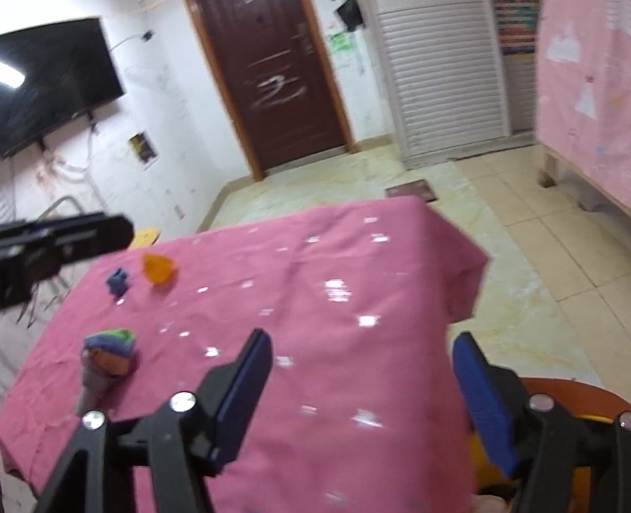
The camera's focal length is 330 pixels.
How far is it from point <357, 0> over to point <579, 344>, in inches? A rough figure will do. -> 77 in.
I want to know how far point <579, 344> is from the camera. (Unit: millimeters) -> 779 mm.
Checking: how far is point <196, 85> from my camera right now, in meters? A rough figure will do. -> 2.29 m.
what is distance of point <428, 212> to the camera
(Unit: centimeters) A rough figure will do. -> 32 cm.
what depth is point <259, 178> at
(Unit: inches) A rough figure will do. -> 108 in.
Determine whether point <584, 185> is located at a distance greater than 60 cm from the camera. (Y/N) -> Y.
